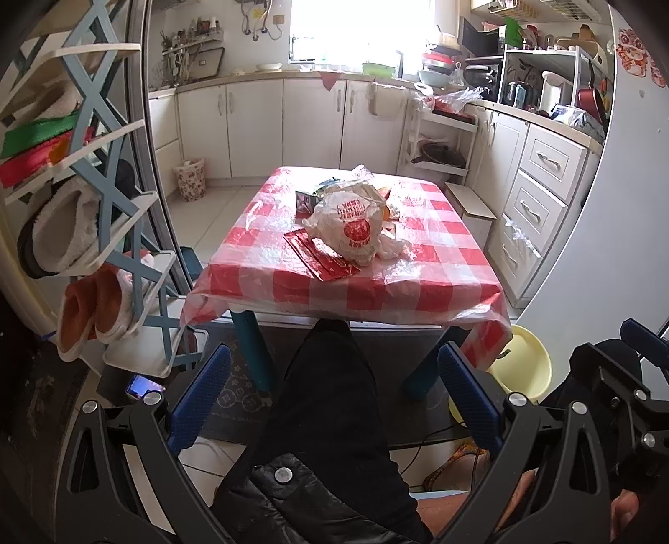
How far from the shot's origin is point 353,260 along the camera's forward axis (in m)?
0.41

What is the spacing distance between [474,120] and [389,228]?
3.859 ft

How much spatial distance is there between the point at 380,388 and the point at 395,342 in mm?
172

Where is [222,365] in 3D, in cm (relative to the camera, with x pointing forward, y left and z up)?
(10.1, 4.9, -4.1)

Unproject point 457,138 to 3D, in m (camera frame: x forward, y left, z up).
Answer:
(1.345, -0.792, 0.851)

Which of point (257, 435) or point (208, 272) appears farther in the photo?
point (257, 435)

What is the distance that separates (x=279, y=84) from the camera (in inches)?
47.72

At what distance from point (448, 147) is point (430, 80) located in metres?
0.46

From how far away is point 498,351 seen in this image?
389 mm

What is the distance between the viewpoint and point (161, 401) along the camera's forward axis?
0.06m

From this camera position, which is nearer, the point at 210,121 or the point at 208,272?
the point at 208,272

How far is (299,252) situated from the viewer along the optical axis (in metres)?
0.42

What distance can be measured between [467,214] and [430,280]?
2.734 ft

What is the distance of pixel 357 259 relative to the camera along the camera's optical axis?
40.1 cm

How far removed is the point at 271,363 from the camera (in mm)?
621

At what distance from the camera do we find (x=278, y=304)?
391 millimetres

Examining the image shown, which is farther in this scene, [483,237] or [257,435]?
[483,237]
